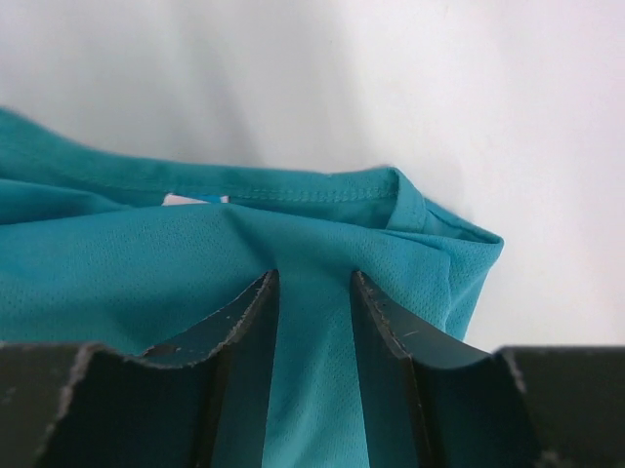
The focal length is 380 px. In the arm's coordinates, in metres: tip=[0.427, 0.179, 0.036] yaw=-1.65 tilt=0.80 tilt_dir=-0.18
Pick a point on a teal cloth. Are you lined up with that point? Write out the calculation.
Teal cloth: at (107, 265)
Where the gripper would land if it went straight down: (310, 272)
Error right in the picture ≈ -0.075 m
Error up in the picture ≈ 0.005 m
Picture right, in the arm's axes = (cos(yaw), sin(yaw)) = (cos(-1.65), sin(-1.65)) = (-0.079, -0.997)
Picture up, in the arm's axes = (-sin(yaw), cos(yaw)) = (0.997, -0.079)
Move = error right * picture right + error up * picture up = -0.075 * (-0.079, -0.997) + 0.005 * (0.997, -0.079) = (0.011, 0.074) m
Goal = tip + move = (0.427, 0.179) + (0.011, 0.074) = (0.438, 0.253) m
Length of the move = sqrt(0.011^2 + 0.074^2) = 0.075 m
Lined up (within 0.02 m)? 0.075 >= 0.02, so no
